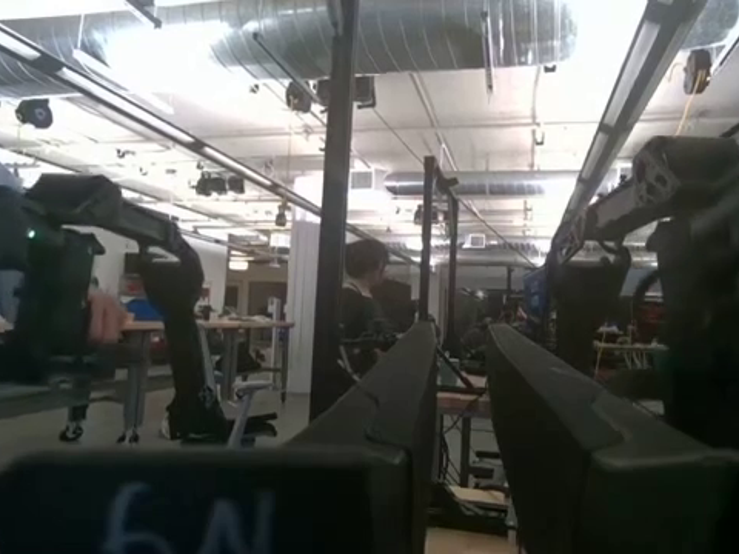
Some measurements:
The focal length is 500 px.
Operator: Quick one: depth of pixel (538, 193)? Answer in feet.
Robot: Approximately 15.4 feet.
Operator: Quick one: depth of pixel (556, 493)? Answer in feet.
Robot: Approximately 0.2 feet.
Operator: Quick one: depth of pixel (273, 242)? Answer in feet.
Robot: Approximately 17.3 feet.
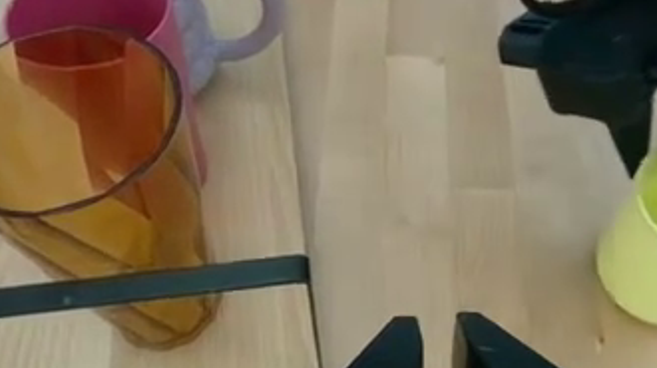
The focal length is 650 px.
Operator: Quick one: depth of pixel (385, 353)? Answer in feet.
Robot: Approximately 0.3 feet.
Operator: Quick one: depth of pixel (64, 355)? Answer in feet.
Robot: Approximately 1.1 feet.
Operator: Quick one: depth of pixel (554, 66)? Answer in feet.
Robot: Approximately 1.0 feet.
